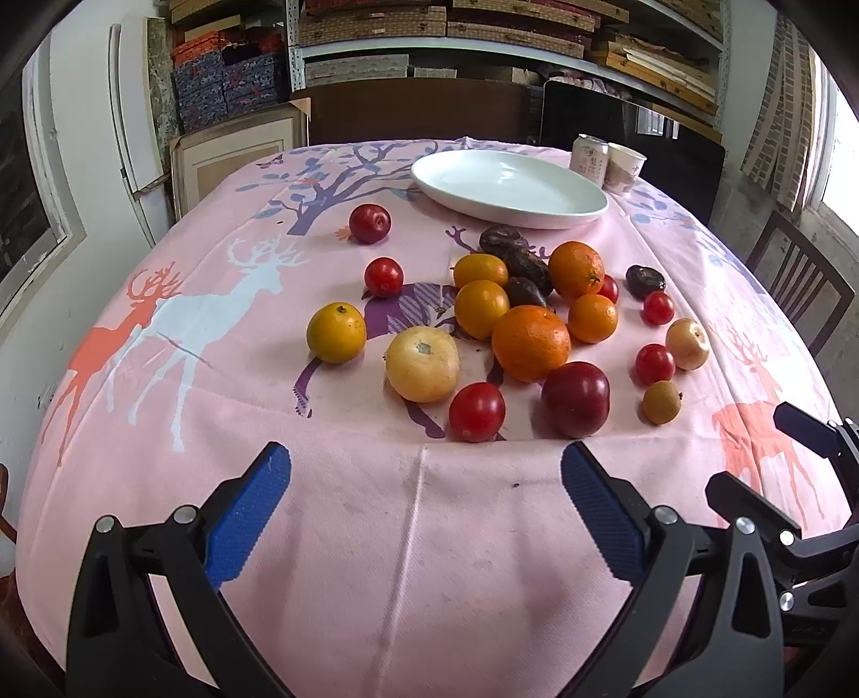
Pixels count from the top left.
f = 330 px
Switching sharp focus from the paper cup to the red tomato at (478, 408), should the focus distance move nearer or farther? nearer
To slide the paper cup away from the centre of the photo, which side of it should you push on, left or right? left
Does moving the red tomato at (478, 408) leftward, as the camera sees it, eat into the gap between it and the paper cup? no
